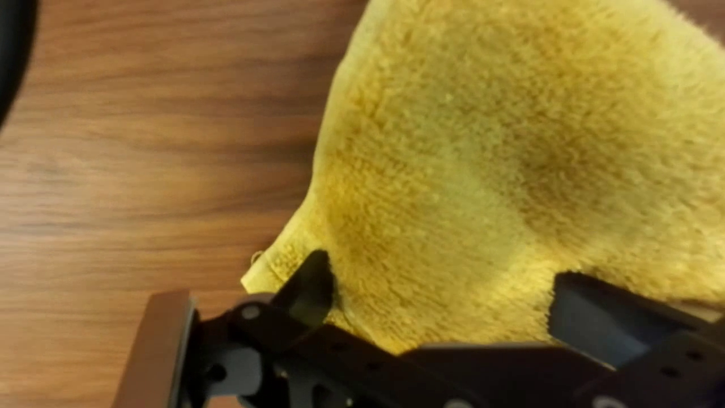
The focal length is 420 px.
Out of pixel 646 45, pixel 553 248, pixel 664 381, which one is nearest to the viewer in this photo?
pixel 664 381

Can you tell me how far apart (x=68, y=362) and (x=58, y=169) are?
0.334 feet

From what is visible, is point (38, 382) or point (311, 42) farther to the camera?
point (38, 382)

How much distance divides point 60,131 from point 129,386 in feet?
0.383

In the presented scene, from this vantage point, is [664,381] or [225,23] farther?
[225,23]

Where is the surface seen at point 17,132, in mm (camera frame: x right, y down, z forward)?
(-131, -28, 157)

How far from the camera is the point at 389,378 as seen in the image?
76 millimetres

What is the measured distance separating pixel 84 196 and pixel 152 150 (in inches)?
1.60

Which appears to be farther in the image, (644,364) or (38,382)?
(38,382)

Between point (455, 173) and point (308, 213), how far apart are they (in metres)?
0.051

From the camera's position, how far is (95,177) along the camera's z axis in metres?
0.158

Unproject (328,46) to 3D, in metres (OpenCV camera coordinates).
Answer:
(-0.011, -0.047, 0.122)

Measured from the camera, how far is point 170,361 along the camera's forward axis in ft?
0.284

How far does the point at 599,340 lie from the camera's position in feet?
0.380

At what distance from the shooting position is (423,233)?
5.13 inches

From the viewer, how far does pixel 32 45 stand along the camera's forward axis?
0.458ft

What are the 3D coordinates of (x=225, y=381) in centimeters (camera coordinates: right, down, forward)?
(-3.4, 4.3, 10.2)

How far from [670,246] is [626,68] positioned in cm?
5.2

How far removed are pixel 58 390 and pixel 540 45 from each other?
10.30 inches

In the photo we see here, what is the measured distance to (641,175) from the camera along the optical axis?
0.376ft

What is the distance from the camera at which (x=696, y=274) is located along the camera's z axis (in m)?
0.118

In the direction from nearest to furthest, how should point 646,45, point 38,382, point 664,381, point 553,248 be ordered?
point 664,381
point 646,45
point 553,248
point 38,382

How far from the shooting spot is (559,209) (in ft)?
0.408
